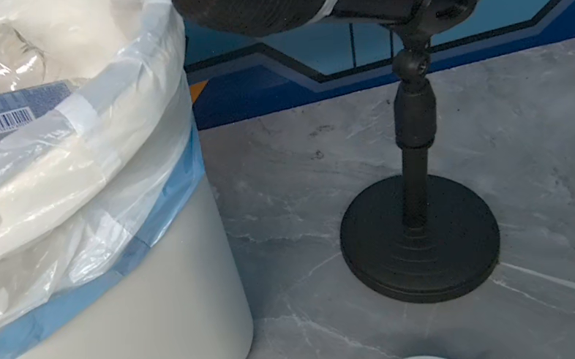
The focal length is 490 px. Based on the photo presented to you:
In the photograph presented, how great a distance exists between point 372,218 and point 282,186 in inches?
4.02

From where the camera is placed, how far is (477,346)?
0.407m

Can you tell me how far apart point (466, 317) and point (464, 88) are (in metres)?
0.239

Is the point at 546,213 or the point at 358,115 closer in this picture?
the point at 546,213

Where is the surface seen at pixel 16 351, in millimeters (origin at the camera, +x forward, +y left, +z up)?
(219, 134, -81)

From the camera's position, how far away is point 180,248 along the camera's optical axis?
273mm

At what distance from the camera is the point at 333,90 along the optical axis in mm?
615

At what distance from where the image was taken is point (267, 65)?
0.583 metres

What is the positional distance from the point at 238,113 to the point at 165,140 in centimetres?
38.6

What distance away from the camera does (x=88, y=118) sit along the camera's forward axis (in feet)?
0.561

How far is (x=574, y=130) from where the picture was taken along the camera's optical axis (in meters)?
0.516

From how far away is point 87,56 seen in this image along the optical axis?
0.367 m

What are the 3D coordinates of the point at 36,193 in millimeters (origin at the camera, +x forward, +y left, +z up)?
(167, 93, -5)

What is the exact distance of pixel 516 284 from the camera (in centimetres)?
43.3

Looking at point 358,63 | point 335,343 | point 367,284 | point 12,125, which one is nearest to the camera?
point 12,125

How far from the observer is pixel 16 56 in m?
0.312

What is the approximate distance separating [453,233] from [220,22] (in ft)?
1.016

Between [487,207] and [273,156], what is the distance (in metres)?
0.200

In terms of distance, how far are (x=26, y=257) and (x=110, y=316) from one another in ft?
0.292

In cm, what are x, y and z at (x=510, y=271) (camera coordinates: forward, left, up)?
(44.0, -15.6, -6.6)

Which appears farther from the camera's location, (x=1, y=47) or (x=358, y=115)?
(x=358, y=115)

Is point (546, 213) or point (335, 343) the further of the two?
point (546, 213)

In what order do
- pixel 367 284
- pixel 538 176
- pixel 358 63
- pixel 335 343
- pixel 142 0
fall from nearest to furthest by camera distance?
pixel 142 0, pixel 335 343, pixel 367 284, pixel 538 176, pixel 358 63
